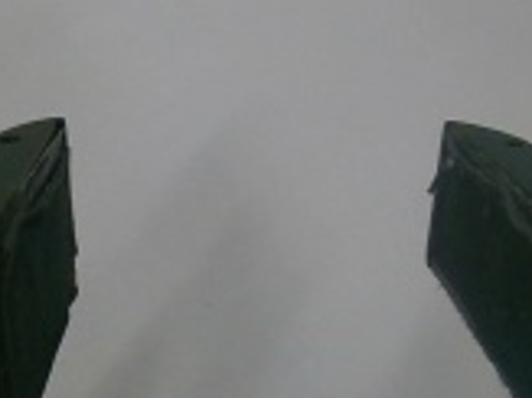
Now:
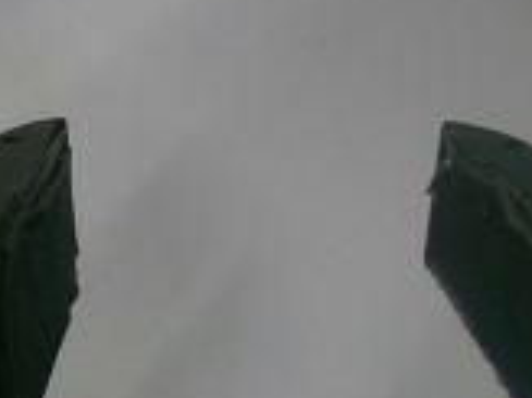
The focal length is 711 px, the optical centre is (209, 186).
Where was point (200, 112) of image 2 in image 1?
[190, 82]
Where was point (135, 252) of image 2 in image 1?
[115, 249]
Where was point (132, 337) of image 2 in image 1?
[112, 348]
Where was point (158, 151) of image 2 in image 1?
[141, 130]
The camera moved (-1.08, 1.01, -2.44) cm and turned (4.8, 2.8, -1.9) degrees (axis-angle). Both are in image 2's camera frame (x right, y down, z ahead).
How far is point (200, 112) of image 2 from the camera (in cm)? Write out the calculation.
In image 1: (190, 82)
Lens distortion: small
Without the rotation = (190, 82) rotated by (-4.8, -2.8, 1.9) degrees = (158, 141)
Shift in x = 158 - 200 = -42 px
Pixels from centre = 158 - 209 = -51 px
Depth = (focal length * move right - pixels from centre * move ahead) / shift = (711 * (-1.08) - (-51) * (-2.44)) / (-42) = (-767.88 - 124.44) / (-42) = -892.32 / (-42) = 21.2 cm
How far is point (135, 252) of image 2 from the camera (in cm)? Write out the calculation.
In image 1: (115, 249)
Lens distortion: small
Without the rotation = (115, 249) rotated by (-4.8, -2.8, 1.9) degrees = (75, 307)
Shift in x = 75 - 135 = -60 px
Pixels from centre = 75 - 209 = -134 px
Depth = (focal length * move right - pixels from centre * move ahead) / shift = (711 * (-1.08) - (-134) * (-2.44)) / (-60) = (-767.88 - 326.96) / (-60) = -1094.84 / (-60) = 18.2 cm
